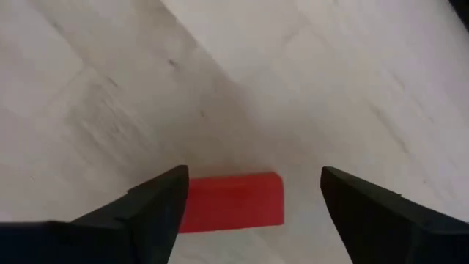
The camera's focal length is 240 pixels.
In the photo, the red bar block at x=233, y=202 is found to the left of the gripper.
